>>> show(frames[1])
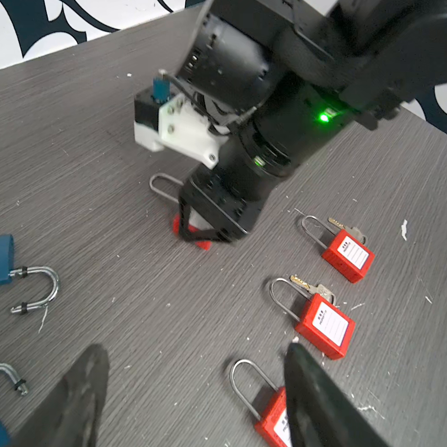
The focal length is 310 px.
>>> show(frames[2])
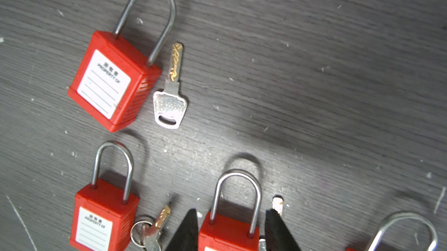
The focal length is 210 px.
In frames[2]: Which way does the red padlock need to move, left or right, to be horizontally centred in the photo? Right.
